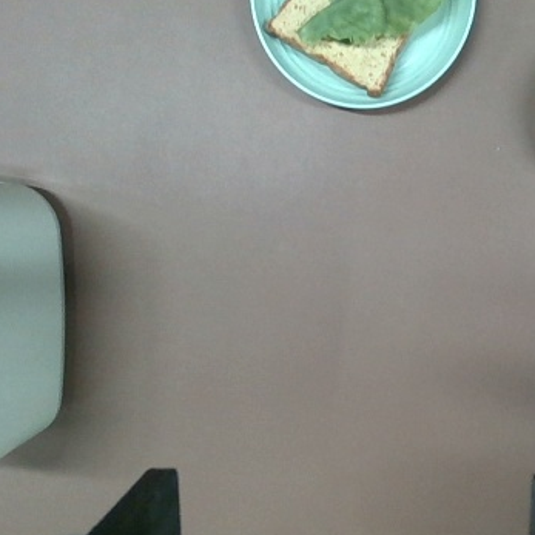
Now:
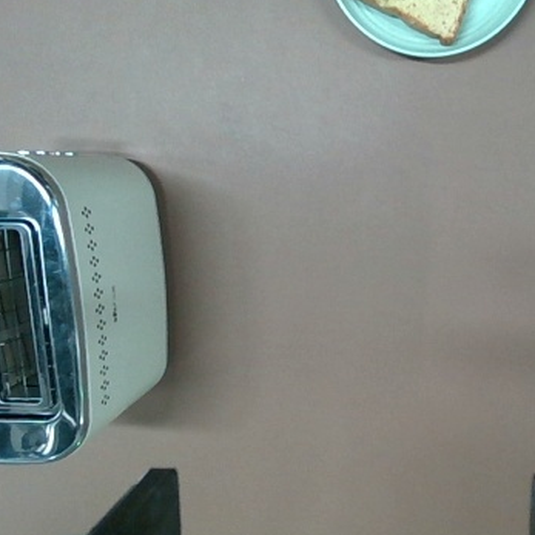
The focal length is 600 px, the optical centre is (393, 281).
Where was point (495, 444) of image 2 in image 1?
[404, 511]
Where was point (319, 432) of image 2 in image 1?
[220, 488]
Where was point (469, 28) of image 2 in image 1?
[397, 82]
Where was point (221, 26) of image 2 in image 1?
[142, 59]
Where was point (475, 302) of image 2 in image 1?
[391, 362]
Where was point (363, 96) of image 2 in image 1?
[285, 141]
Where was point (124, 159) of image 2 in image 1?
[27, 188]
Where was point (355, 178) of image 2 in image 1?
[272, 225]
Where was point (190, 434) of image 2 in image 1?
[82, 481]
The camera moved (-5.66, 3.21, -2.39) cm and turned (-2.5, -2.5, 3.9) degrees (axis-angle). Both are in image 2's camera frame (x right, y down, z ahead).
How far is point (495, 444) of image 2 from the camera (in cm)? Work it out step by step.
In image 1: (404, 511)
Lens distortion: small
Corrected for the turn = (404, 511) rotated by (2.5, 2.5, -3.9) degrees = (444, 480)
Disparity in x = 444 − 495 = -51 px
Pixels from centre = 444 − 393 = 51 px
Depth = (focal length × move right − pixels from centre × move ahead) ÷ disparity = (600 × (-5.66) − 51 × (-2.39)) ÷ (-51) = (-3396 − (-121.89)) ÷ (-51) = -3274.11 ÷ (-51) = 64.2 cm
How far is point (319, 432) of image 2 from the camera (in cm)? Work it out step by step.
In image 1: (220, 488)
Lens distortion: small
Corrected for the turn = (220, 488) rotated by (2.5, 2.5, -3.9) degrees = (263, 467)
Disparity in x = 263 − 319 = -56 px
Pixels from centre = 263 − 393 = -130 px
Depth = (focal length × move right − pixels from centre × move ahead) ÷ disparity = (600 × (-5.66) − (-130) × (-2.39)) ÷ (-56) = (-3396 − 310.7) ÷ (-56) = -3706.7 ÷ (-56) = 66.2 cm
